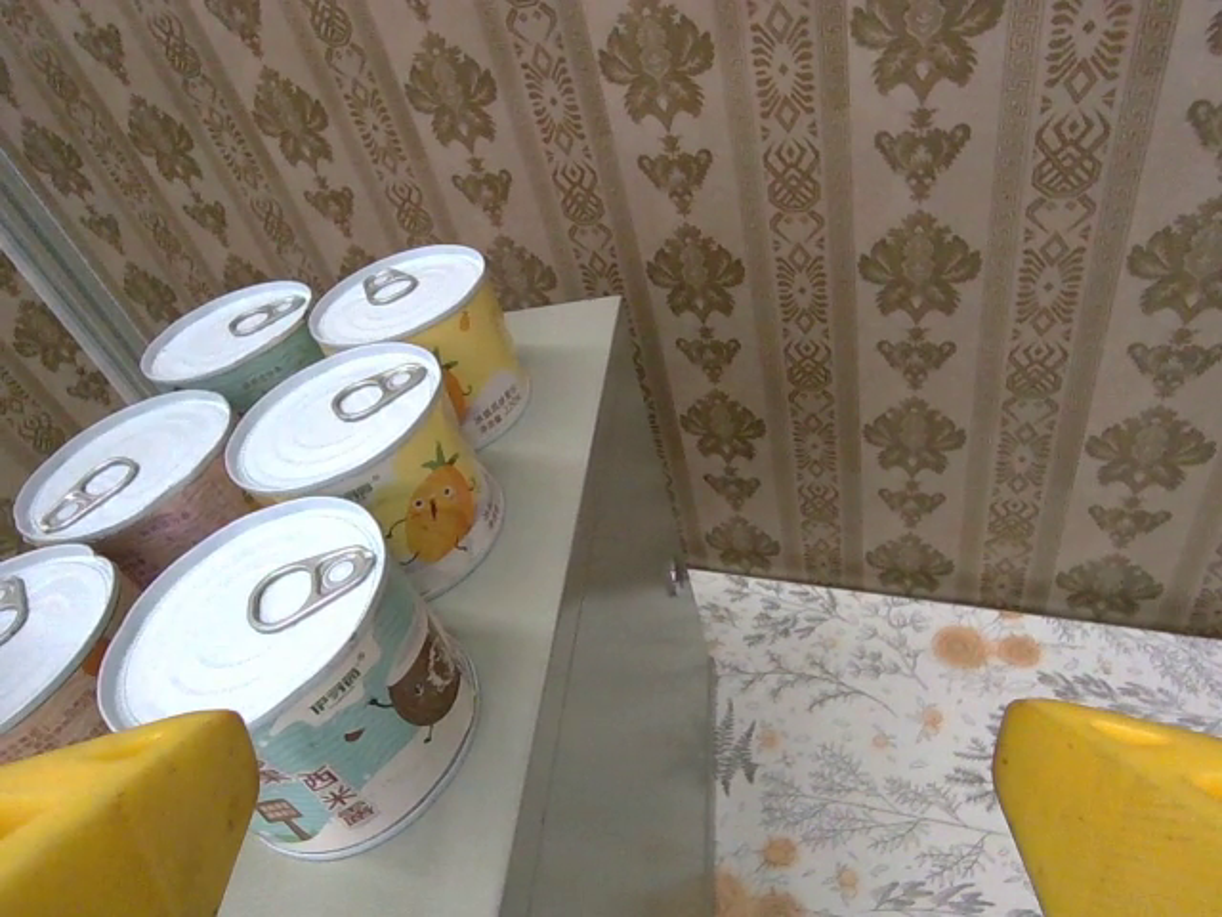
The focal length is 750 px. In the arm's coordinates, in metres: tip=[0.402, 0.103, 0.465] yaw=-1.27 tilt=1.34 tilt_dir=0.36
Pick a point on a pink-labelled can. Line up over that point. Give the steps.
Pink-labelled can: pixel (138, 488)
Spot straight below the gripper: (683, 877)
Gap right in the image ≈ -0.170 m
Gap up in the image ≈ 0.133 m
Image right, in the arm's axes = (cos(yaw), sin(yaw)) = (cos(-1.27), sin(-1.27)) = (0.296, -0.955)
Image up, in the arm's axes = (-sin(yaw), cos(yaw)) = (0.955, 0.296)
Move = gap right × image right + gap up × image up = -0.170 × (0.296, -0.955) + 0.133 × (0.955, 0.296) = (0.077, 0.202) m
New position = tip + move = (0.402, 0.103) + (0.077, 0.202) = (0.479, 0.305) m
Length of the move = √(0.077² + 0.202²) = 0.216 m
Lined up to begin with (within 0.02 m)? 0.216 ≥ 0.02, so no
